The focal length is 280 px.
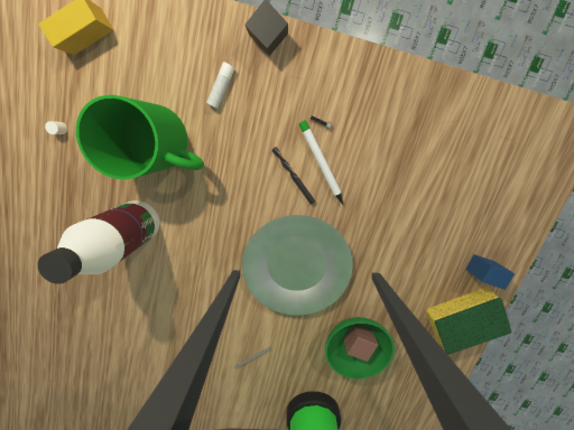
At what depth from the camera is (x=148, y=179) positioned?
374 mm

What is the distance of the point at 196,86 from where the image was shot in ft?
1.123

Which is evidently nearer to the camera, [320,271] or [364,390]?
[320,271]

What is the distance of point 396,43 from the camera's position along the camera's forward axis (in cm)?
91.6

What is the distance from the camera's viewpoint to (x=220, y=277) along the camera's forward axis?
0.412 metres

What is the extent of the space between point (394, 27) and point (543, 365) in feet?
5.033

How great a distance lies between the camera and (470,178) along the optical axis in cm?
36.8

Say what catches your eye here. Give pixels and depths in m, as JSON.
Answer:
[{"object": "pen", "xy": [321, 159], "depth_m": 0.354}, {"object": "mug", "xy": [131, 138], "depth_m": 0.356}, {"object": "plate", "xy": [297, 264], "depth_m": 0.401}, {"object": "bolt", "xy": [322, 122], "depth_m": 0.346}, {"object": "battery", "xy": [220, 84], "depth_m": 0.328}, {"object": "bottle", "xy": [100, 242], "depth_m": 0.281}]

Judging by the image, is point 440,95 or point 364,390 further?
point 364,390

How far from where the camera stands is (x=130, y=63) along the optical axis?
336 mm

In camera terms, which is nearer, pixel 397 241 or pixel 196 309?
pixel 397 241

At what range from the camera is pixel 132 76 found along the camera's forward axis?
34.0 cm

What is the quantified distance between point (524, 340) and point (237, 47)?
158.2 cm

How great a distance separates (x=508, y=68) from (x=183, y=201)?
1127mm

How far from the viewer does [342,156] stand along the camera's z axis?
1.189 feet

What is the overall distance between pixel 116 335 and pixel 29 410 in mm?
233

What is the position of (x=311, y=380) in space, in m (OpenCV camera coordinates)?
(0.039, 0.269, 0.461)

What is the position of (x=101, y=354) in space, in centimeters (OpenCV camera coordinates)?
(-29.6, 22.3, 45.2)
